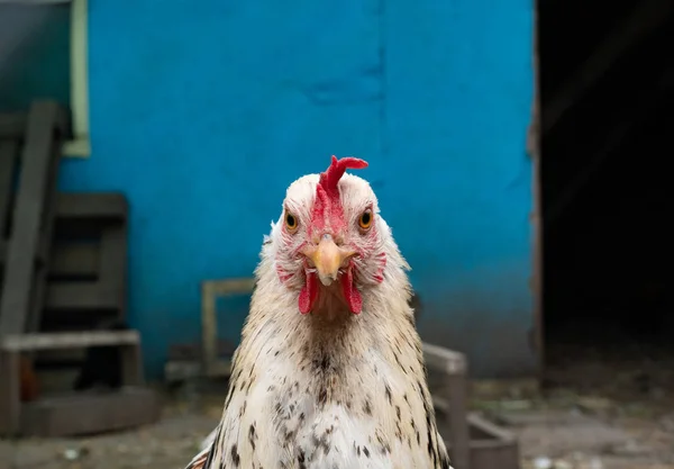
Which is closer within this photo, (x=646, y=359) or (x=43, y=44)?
(x=43, y=44)

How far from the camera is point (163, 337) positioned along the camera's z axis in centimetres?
515

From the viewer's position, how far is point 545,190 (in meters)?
9.70

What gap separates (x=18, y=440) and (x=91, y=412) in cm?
36

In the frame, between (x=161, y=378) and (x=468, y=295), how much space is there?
193 cm

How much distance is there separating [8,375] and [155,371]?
1168mm

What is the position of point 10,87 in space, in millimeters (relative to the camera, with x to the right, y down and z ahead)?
(-2003, -903, 5285)

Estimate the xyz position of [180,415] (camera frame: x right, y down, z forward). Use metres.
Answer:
(-0.85, 0.98, 4.67)

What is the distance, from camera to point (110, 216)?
16.4 ft

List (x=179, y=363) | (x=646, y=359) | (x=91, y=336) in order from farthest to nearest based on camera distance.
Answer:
(x=646, y=359) > (x=179, y=363) > (x=91, y=336)

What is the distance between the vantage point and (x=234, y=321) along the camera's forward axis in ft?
17.0

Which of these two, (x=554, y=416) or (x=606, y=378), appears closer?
(x=554, y=416)

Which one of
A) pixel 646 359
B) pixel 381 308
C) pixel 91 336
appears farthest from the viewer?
pixel 646 359

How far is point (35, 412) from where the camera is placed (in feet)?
13.7

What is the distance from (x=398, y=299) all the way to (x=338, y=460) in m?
0.35

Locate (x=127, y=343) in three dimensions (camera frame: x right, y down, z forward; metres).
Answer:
(-1.06, 0.55, 4.36)

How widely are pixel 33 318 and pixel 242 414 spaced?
3.48 metres

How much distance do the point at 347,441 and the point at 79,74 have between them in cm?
415

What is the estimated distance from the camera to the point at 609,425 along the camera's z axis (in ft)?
15.1

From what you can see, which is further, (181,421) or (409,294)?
(181,421)

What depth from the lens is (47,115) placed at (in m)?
4.93

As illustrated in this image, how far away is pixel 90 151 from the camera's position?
5109 mm

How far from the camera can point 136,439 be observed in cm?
423
